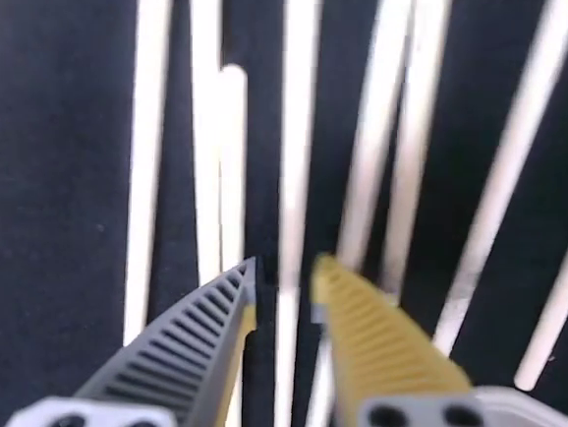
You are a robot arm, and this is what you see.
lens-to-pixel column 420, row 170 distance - 11 cm.
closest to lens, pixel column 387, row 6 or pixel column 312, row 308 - Pixel column 387, row 6.
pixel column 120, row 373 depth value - 9 cm.
